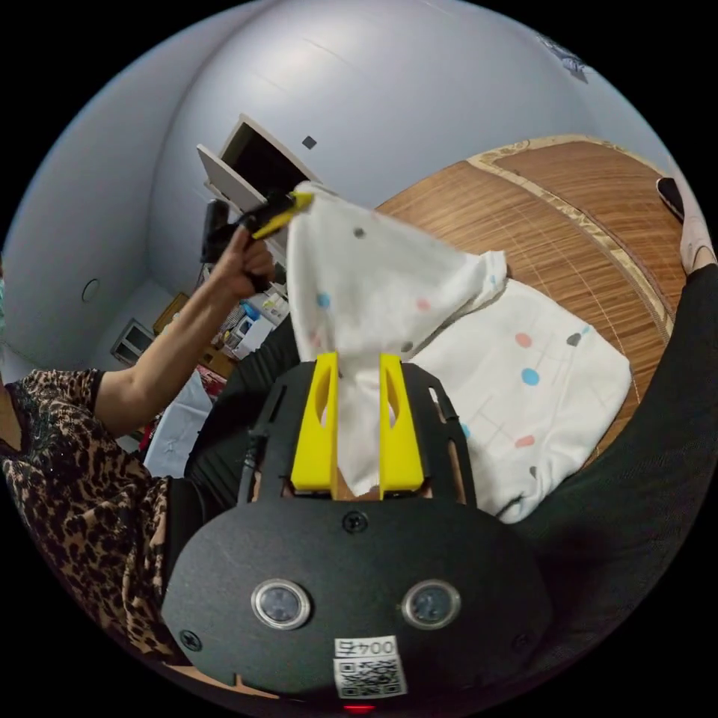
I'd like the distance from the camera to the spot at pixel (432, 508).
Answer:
approximately 1.9 inches
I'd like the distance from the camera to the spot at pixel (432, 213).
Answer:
approximately 24.6 inches
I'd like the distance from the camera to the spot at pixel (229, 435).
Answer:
approximately 14.9 inches
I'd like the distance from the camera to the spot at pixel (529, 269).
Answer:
approximately 10.3 inches
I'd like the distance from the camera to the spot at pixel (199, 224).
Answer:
approximately 84.3 inches
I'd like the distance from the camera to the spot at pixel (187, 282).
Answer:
approximately 129.1 inches
